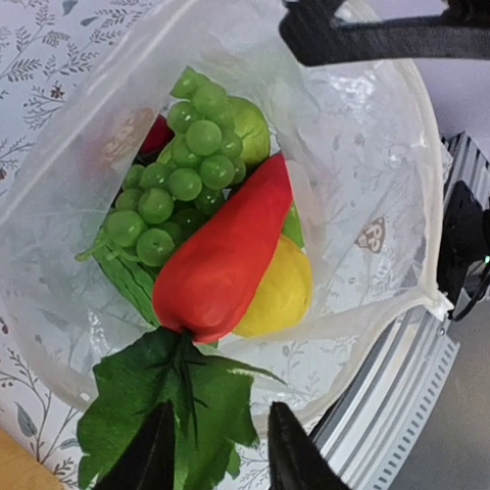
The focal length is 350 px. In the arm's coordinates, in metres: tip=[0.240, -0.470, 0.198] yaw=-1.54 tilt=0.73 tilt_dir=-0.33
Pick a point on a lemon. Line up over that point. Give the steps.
Lemon: pixel (283, 296)
Where the gripper would land: (221, 416)
Error right in the picture ≈ 0.068 m
Error up in the picture ≈ 0.043 m
Picture right, in the arm's axes = (cos(yaw), sin(yaw)) = (cos(-1.54), sin(-1.54)) = (0.031, -1.000)
Picture up, in the arm's axes = (-sin(yaw), cos(yaw)) = (1.000, 0.031)
Move = error right × picture right + error up × picture up = 0.068 × (0.031, -1.000) + 0.043 × (1.000, 0.031) = (0.045, -0.067) m
Target = tip + move = (0.240, -0.470) + (0.045, -0.067) = (0.285, -0.537) m
Length of the move = √(0.045² + (-0.067)²) = 0.081 m
Lined up already (within 0.02 m)? 0.081 ≥ 0.02, so no
